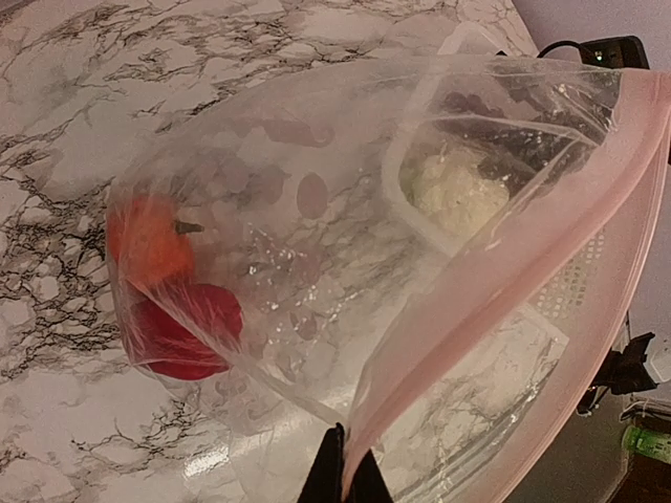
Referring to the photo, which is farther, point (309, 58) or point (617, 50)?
point (309, 58)

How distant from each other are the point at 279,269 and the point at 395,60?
0.291m

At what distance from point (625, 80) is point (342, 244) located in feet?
1.096

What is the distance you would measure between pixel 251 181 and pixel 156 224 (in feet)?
0.328

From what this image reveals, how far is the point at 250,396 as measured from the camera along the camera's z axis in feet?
1.015

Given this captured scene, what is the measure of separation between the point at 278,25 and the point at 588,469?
0.941m

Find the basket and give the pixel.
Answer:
(587, 279)

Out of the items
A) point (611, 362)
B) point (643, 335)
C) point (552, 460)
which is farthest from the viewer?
point (552, 460)

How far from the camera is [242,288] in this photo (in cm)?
30.7

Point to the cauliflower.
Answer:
(451, 189)

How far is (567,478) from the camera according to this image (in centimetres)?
49.3

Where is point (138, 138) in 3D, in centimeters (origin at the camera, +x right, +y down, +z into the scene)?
(-18.9, -11.1, 28.0)

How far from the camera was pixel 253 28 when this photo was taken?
0.326 meters

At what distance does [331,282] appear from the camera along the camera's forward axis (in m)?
0.344

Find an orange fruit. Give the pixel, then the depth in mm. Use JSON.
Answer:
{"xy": [148, 242], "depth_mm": 264}

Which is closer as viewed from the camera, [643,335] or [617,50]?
[617,50]

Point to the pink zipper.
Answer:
(494, 283)

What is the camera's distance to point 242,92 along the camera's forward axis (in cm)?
32.0

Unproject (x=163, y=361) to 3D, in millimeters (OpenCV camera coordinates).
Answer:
(-140, 80, 246)

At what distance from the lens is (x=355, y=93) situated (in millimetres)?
371

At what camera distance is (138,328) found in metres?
0.255
